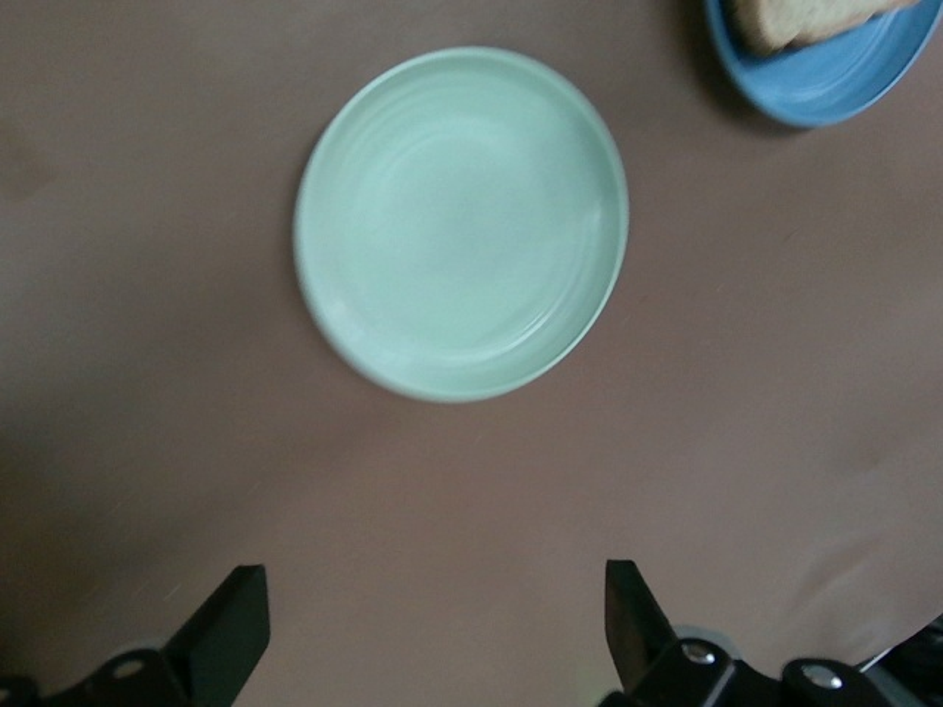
### For this image, determine the depth of the green plate near (461, 221). Measure in millimeters. Roughly is fine. Return JSON.
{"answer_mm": 351}

### Grasp planning: width of the green plate near (461, 221) (millimeters)? Roughly is fine. Return JSON.
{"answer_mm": 208}

### Depth reading at the blue plate near (840, 74) (millimeters)? Roughly is fine. Return JSON.
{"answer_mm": 395}

